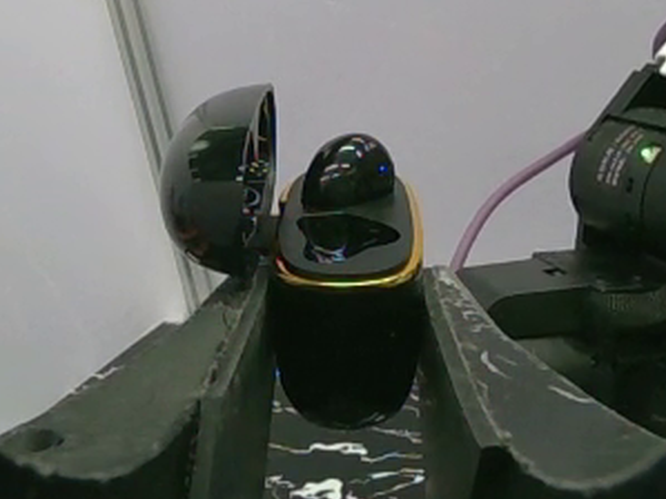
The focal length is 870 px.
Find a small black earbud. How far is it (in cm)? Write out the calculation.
Pixel: (348, 172)
Edge pixels: (304, 184), (389, 158)
Span in the image = sqrt((389 - 304)^2 + (184 - 158)^2) = 89 px
Actual span: about 1.5 cm
Depth = focal length * actual span / span in the image = 870 * 1.5 / 89 = 14.7 cm
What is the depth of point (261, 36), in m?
0.937
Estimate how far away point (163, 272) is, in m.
1.059
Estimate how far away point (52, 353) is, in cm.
89.3
